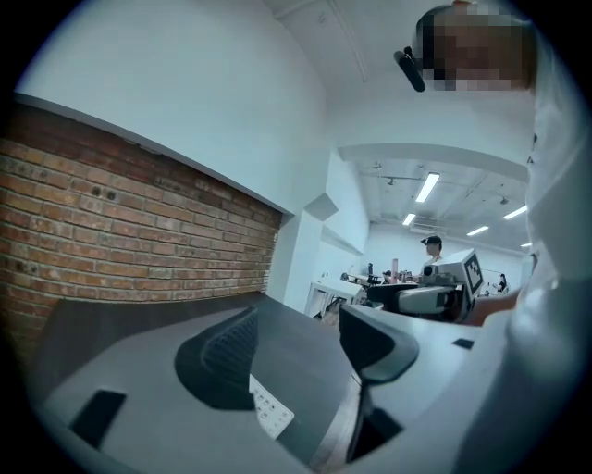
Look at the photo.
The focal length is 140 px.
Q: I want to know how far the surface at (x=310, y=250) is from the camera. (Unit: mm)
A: approx. 1263 millimeters
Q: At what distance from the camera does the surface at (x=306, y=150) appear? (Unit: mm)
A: approx. 1065 millimeters
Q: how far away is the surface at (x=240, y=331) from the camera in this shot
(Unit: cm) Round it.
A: approx. 7 centimeters
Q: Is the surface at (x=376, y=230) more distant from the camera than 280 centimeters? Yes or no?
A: yes
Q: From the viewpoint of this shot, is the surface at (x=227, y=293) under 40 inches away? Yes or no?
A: yes
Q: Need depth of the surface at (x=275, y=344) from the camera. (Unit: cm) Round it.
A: approx. 50 centimeters
